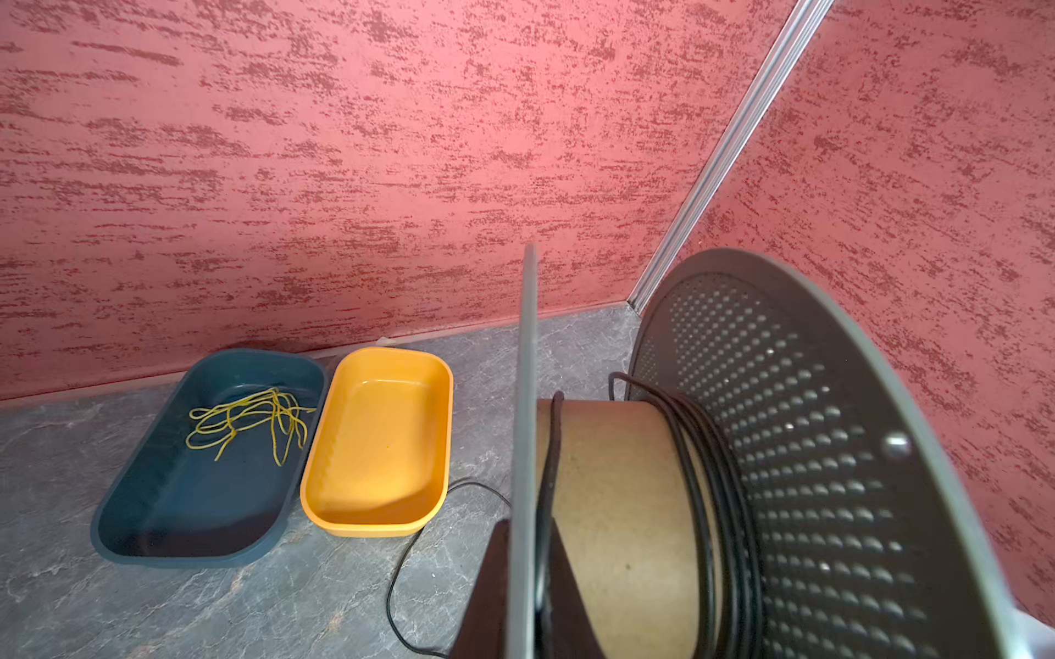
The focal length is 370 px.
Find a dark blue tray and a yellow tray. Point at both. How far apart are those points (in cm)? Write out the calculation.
Dark blue tray: pixel (188, 511), depth: about 42.3 cm
Yellow tray: pixel (379, 461), depth: about 52.0 cm
Gap across the image: about 18.3 cm
Depth gap = 52.0 - 42.3 = 9.7 cm
Straight-line distance = sqrt(gap across the image^2 + depth gap^2) = sqrt(18.3^2 + 9.7^2) = 20.7 cm
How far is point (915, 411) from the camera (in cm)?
6.9
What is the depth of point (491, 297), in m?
0.73
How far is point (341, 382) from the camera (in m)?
0.53
